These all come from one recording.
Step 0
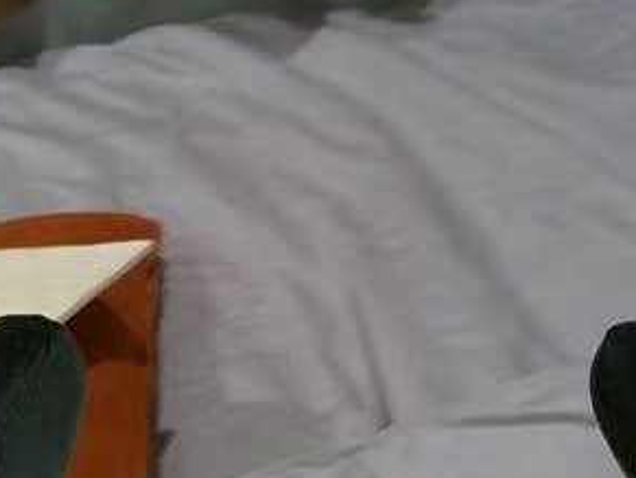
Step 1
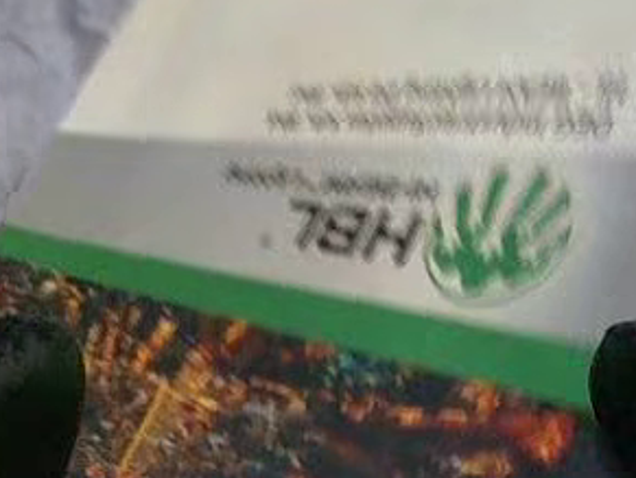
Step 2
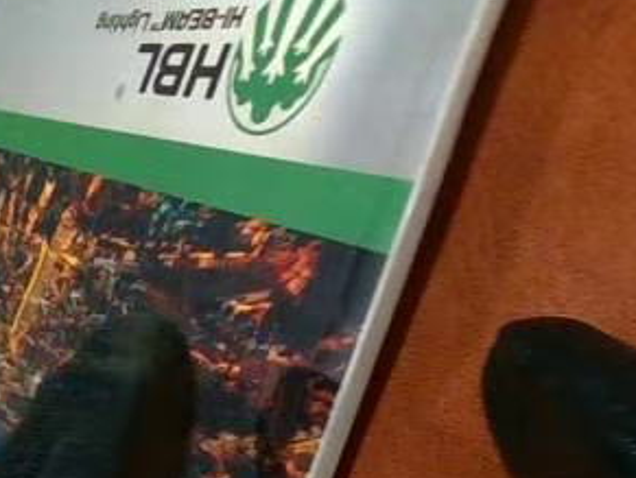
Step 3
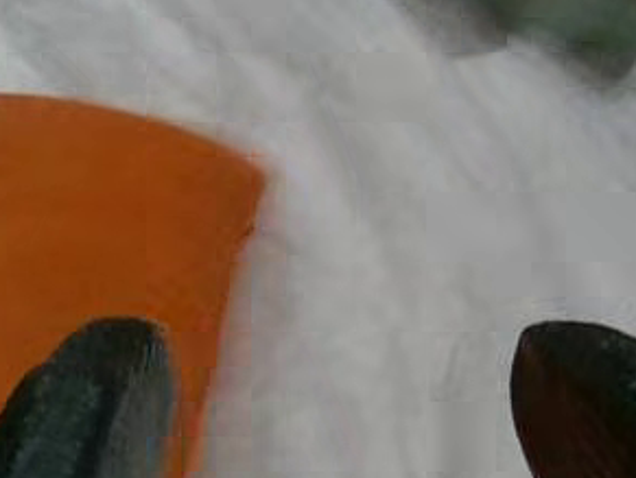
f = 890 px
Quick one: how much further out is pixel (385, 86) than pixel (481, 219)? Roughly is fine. 14cm.
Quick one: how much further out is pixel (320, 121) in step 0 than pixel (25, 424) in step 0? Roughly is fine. 74cm.
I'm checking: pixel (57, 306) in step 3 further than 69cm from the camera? No.
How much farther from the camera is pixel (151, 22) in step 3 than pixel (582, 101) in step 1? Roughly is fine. 65cm.
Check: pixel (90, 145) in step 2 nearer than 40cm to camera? Yes.
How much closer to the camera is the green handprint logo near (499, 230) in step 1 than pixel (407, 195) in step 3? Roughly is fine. 52cm.
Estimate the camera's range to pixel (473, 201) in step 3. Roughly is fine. 67cm.
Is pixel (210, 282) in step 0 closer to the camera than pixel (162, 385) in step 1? No.
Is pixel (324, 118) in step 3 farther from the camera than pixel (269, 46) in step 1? Yes.
